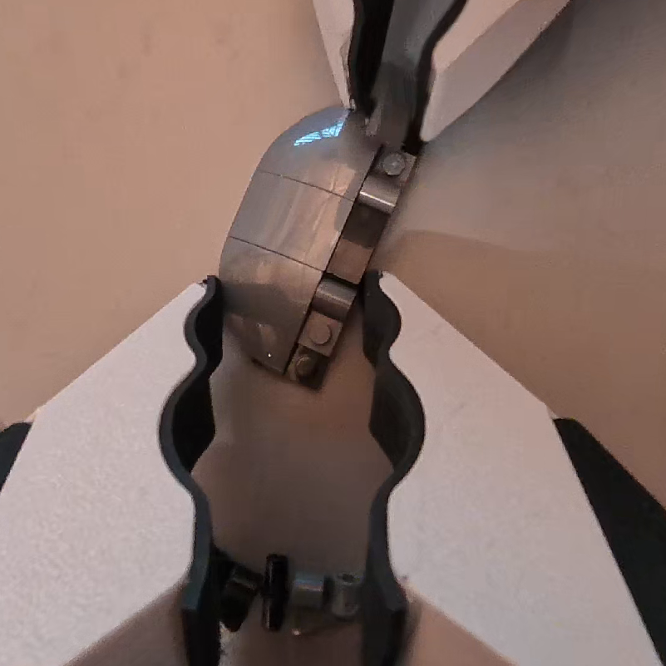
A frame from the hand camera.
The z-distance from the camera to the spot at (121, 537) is seven centimetres.
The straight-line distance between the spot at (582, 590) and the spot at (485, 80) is nine centimetres.
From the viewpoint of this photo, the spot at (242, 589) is fifteen centimetres away.
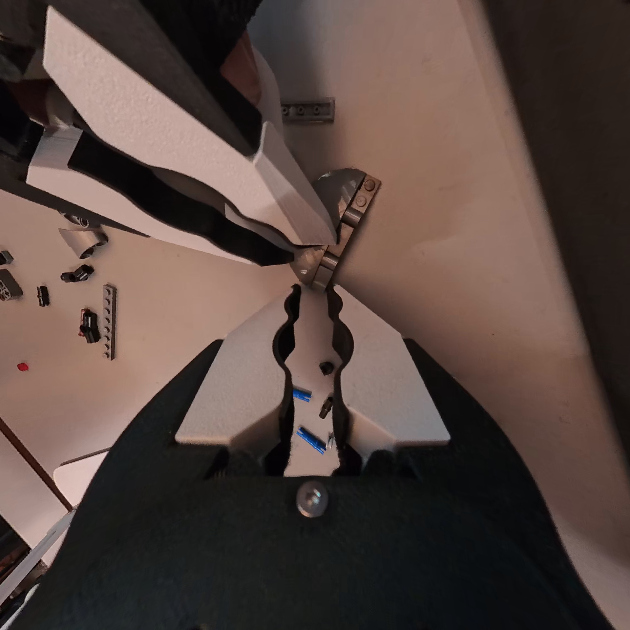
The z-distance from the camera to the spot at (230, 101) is six centimetres.
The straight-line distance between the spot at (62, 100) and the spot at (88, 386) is twenty-four centimetres.
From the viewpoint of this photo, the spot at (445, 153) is twelve centimetres away.
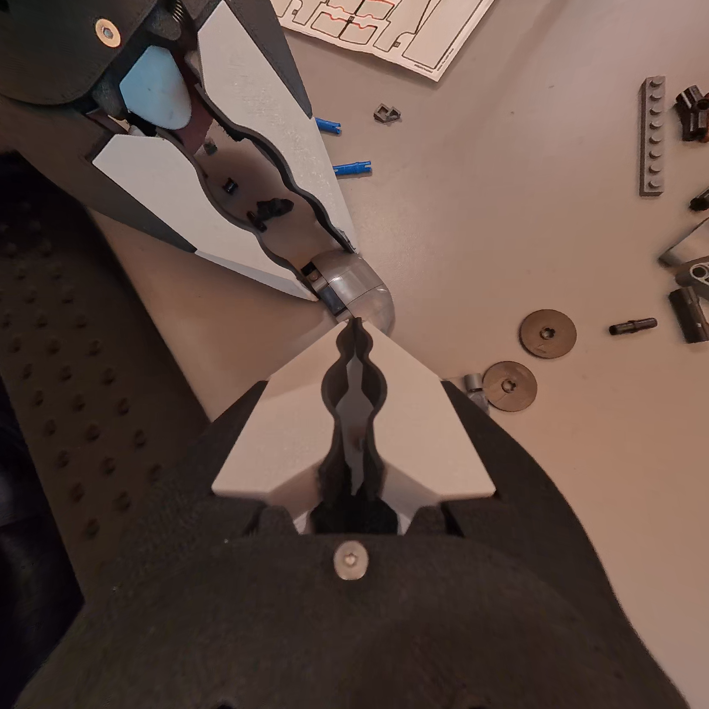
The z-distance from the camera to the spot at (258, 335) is eighteen centimetres.
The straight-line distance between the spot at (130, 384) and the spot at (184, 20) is sixteen centimetres.
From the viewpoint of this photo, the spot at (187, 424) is sixteen centimetres away.
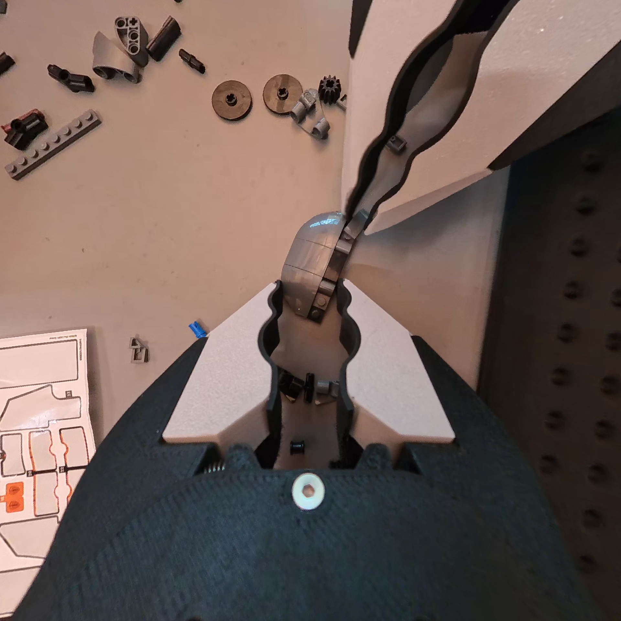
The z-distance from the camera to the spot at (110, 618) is four centimetres.
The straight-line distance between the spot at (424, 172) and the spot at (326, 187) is seven centimetres.
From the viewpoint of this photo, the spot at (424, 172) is ten centimetres away.
